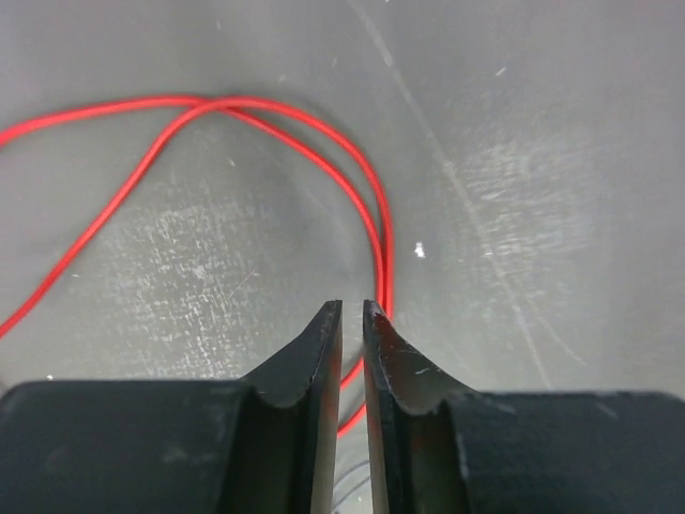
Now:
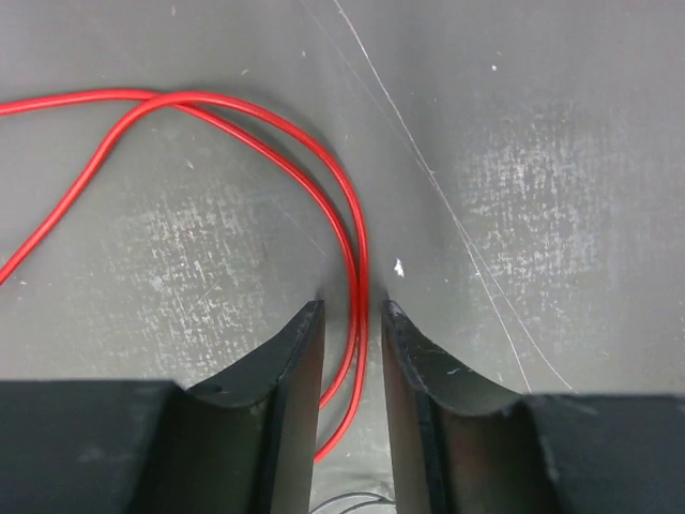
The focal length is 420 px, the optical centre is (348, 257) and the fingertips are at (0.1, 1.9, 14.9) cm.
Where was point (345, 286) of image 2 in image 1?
[371, 268]
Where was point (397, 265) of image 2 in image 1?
[418, 247]
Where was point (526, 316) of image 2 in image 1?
[531, 290]
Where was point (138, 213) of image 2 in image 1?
[183, 208]
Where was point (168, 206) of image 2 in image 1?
[211, 200]
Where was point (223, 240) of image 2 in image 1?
[261, 230]
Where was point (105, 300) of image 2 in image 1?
[151, 288]
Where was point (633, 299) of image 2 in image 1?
[624, 272]
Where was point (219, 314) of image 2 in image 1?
[257, 298]
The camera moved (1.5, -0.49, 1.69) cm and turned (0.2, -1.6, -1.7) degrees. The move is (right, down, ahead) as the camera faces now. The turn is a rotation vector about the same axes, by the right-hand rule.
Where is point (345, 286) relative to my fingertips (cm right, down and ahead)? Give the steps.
Match in image 1: (371, 268)
Lens distortion: small
Corrected for the turn = (371, 268) rotated by (-0.2, 1.6, 1.7) degrees = (382, 270)
Parallax in x = 382 - 345 = 37 px
Pixels from centre = 382 - 348 = 34 px
Depth = (focal length * move right - pixels from centre * move ahead) / parallax = (420 * 1.5 - 34 * 1.69) / 37 = (630 - 57.46) / 37 = 572.54 / 37 = 15.5 cm
Right of the camera = (x - centre x) * depth / focal length = (345 - 348) * 15.5 / 420 = -0.1 cm
Down from the camera = (y - centre y) * depth / focal length = (286 - 257) * 15.5 / 420 = 1.1 cm
Offset = (right, down, depth) - fingertips = (-0.1, 1.1, 15.5) - (0.1, 1.9, 14.9) = (-0.2, -0.8, 0.6) cm
Would closing now pinch that exact spot? maybe
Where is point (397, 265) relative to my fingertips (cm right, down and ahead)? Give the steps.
Match in image 1: (418, 247)
Lens distortion: small
Corrected for the turn = (418, 247) rotated by (-0.2, 1.6, 1.7) degrees = (430, 251)
Parallax in x = 430 - 397 = 33 px
Pixels from centre = 430 - 348 = 82 px
Depth = (focal length * move right - pixels from centre * move ahead) / parallax = (420 * 1.5 - 82 * 1.69) / 33 = (630 - 138.58) / 33 = 491.42 / 33 = 14.9 cm
Right of the camera = (x - centre x) * depth / focal length = (397 - 348) * 14.9 / 420 = 1.7 cm
Down from the camera = (y - centre y) * depth / focal length = (265 - 257) * 14.9 / 420 = 0.3 cm
Offset = (right, down, depth) - fingertips = (1.7, 0.3, 14.9) - (0.1, 1.9, 14.9) = (1.6, -1.6, 0.0) cm
Would closing now pinch that exact spot? maybe
